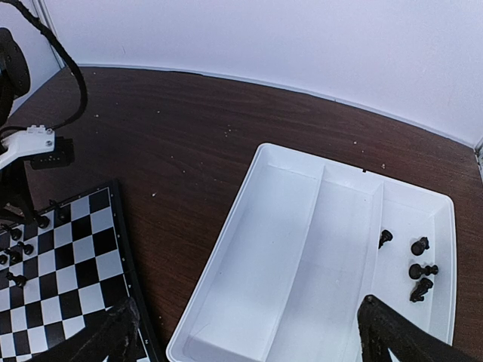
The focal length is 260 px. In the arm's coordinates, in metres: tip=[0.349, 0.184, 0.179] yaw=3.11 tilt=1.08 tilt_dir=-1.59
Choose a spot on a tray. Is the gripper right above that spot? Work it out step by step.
Tray: pixel (302, 249)
Where the gripper would land: (254, 336)
Gap right in the picture: about 0.056 m
Gap up in the picture: about 0.094 m
Picture right, in the arm's axes = (cos(yaw), sin(yaw)) = (cos(3.11), sin(3.11)) = (-1.000, 0.032)
Picture up, in the arm's axes = (-sin(yaw), cos(yaw)) = (-0.032, -1.000)
Move = gap right * picture right + gap up * picture up = 0.056 * (-1.000, 0.032) + 0.094 * (-0.032, -1.000) = (-0.059, -0.092) m
Goal = tip + move = (0.349, 0.184) + (-0.059, -0.092) = (0.290, 0.092) m
Length of the move = sqrt((-0.059)^2 + (-0.092)^2) = 0.109 m
Lined up (within 0.02 m)? 0.109 >= 0.02, so no
